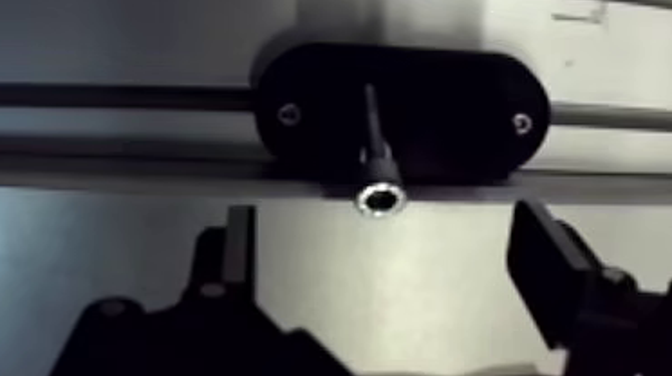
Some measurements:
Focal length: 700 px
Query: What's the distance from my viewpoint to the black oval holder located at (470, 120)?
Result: 0.231 m.
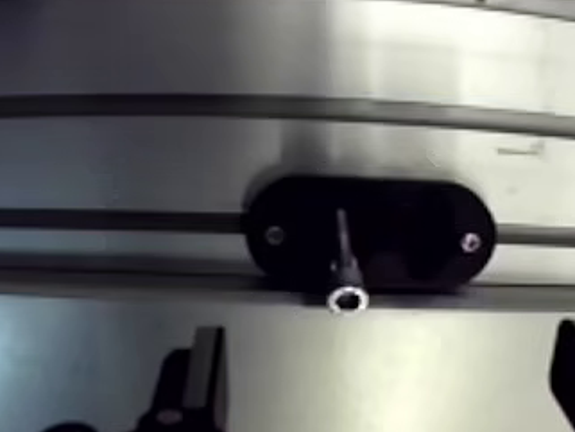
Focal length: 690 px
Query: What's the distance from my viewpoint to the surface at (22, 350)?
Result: 0.294 m.
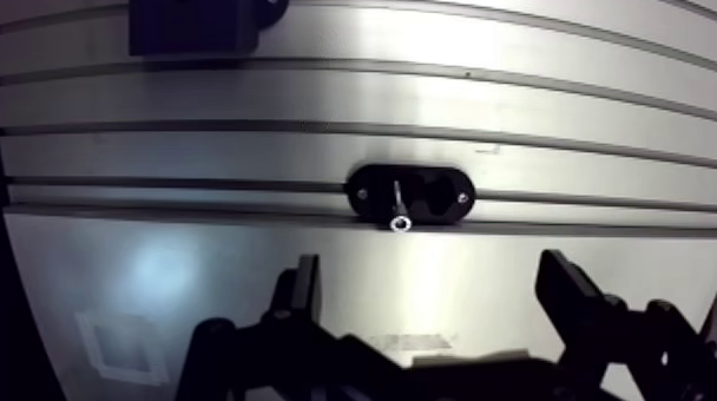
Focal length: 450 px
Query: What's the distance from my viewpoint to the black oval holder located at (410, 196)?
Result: 0.356 m.
